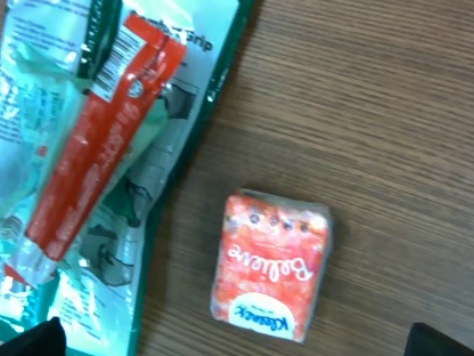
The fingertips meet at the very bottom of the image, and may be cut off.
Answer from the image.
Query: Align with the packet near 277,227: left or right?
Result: Right!
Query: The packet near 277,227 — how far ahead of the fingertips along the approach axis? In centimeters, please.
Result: 9.2 centimeters or so.
